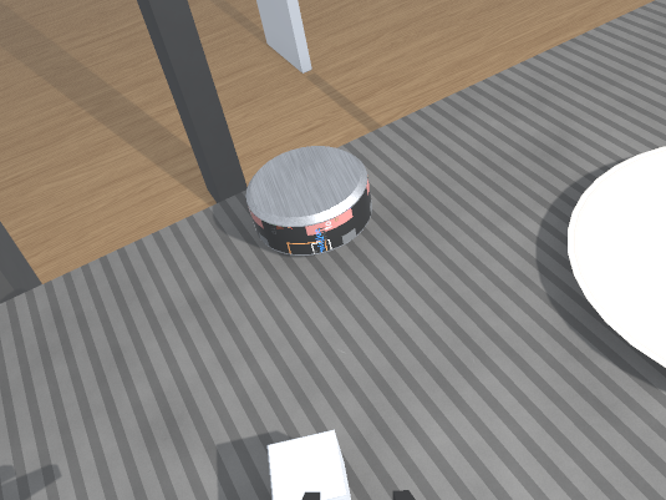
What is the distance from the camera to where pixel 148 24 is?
62.99 inches

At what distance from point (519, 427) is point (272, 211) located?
20.1 cm

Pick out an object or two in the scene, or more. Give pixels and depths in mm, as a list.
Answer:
- can (310, 200): 440 mm
- cube (310, 474): 304 mm

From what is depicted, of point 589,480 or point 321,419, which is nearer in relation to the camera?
point 589,480

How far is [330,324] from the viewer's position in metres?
0.407

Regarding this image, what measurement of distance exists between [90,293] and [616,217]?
35.1cm

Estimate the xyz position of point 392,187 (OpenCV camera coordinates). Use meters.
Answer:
(0.044, -0.046, 0.490)

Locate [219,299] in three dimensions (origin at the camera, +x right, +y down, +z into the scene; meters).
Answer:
(-0.074, 0.033, 0.438)

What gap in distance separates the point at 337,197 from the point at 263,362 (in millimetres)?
117

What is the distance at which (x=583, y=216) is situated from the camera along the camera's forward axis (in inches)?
16.43

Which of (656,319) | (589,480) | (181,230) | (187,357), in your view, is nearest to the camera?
(589,480)

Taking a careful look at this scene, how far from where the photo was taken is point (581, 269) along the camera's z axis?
1.268ft

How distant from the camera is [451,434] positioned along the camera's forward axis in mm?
343

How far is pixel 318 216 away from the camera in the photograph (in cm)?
42.9

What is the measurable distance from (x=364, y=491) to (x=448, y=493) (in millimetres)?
41

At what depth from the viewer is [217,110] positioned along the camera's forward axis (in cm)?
168.7

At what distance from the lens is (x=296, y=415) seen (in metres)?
0.366
